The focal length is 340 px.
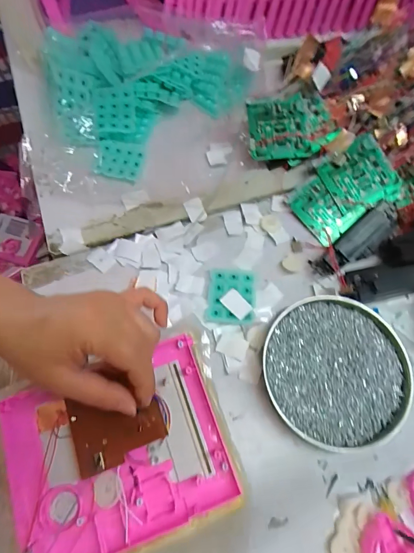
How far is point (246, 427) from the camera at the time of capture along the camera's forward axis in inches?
12.53

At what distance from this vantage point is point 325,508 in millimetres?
293

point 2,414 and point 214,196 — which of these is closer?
point 2,414

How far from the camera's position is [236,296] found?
35.5cm

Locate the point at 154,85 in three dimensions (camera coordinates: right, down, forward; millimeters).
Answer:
(-68, -245, 438)

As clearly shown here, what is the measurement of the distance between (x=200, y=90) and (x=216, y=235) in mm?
216

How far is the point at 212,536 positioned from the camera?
10.71 inches

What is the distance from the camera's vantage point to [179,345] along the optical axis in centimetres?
29.7

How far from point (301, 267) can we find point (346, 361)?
4.32 inches

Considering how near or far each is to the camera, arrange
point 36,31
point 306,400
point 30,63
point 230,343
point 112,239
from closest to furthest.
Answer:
point 306,400
point 230,343
point 112,239
point 36,31
point 30,63

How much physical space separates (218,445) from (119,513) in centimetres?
8.9

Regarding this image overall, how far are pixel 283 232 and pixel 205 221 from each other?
91 mm

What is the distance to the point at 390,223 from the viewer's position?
0.364 meters

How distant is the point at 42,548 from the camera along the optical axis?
0.810 feet

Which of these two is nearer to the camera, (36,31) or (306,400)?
(306,400)

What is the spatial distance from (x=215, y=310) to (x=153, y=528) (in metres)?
0.187

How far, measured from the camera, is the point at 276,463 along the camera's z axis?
0.308 m

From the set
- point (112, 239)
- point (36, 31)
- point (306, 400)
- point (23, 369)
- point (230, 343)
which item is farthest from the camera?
point (36, 31)

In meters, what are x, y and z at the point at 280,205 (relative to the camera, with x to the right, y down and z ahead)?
(0.088, -0.086, 0.408)

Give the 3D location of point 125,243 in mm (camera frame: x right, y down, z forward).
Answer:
(-91, -37, 380)

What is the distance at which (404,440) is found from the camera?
321 mm

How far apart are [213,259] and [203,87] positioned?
0.808 ft

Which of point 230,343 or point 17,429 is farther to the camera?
point 230,343
